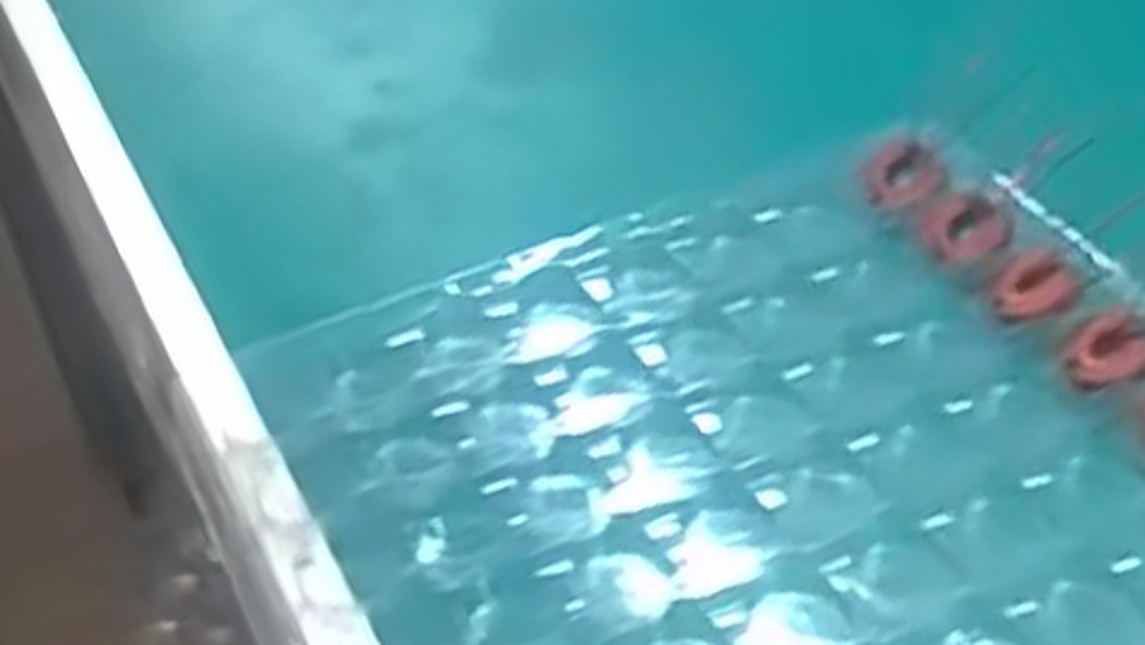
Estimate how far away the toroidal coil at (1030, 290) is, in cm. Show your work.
Opposite edges: (992, 307), (1074, 267)
Actual size ≈ 2.9 cm
Apparent size = sqrt((1074 - 992)^2 + (307 - 267)^2) = 91 px
Focal length ≈ 1570 px
Distance from the camera = focal length * actual size / apparent size = 1570 * 2.9 / 91 = 50.0 cm
